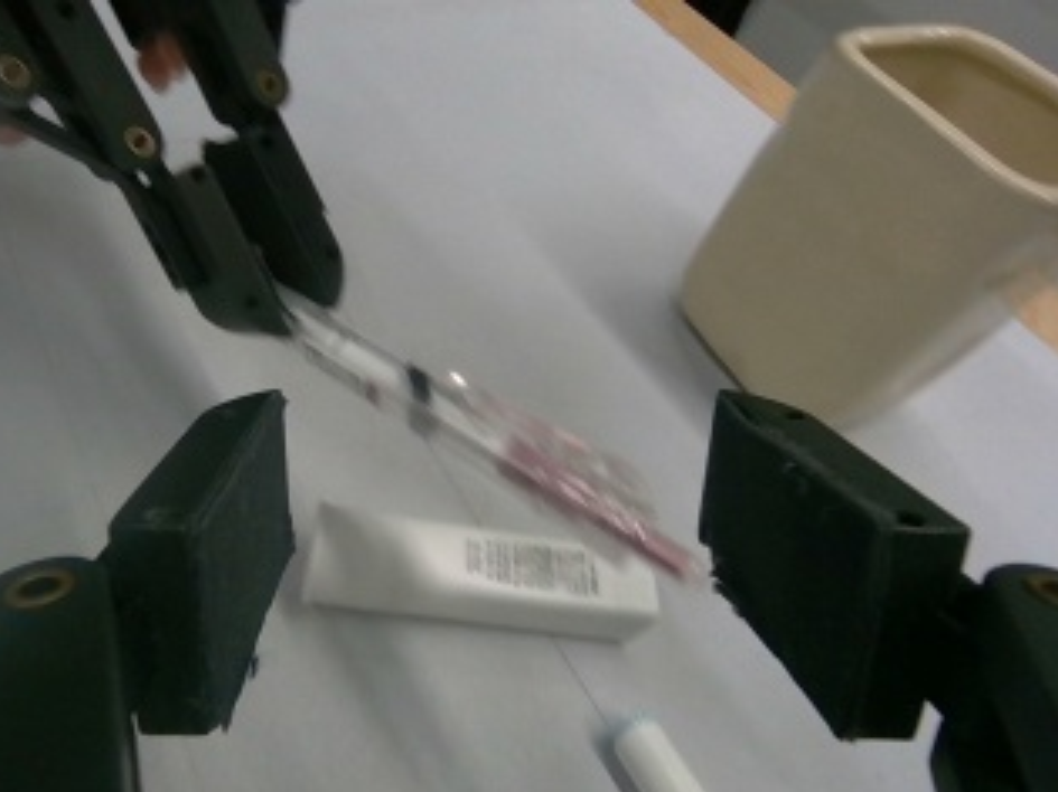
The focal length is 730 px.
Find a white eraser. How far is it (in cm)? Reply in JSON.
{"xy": [485, 572], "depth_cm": 17.7}
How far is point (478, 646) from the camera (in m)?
0.19
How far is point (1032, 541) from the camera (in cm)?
25.4
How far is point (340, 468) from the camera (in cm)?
21.1
